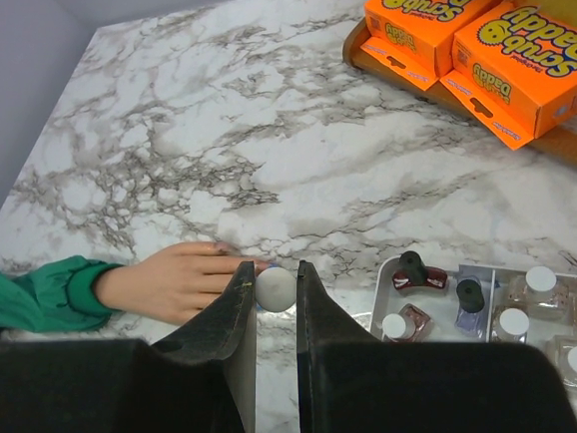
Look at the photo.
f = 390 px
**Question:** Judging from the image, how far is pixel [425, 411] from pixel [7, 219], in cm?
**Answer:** 78.6

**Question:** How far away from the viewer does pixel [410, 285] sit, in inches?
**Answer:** 11.6

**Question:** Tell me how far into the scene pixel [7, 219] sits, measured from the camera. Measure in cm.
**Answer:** 65.6

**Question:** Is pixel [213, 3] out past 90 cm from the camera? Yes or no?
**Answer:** No.

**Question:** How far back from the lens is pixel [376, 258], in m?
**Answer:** 0.348

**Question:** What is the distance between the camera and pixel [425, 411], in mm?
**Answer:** 36

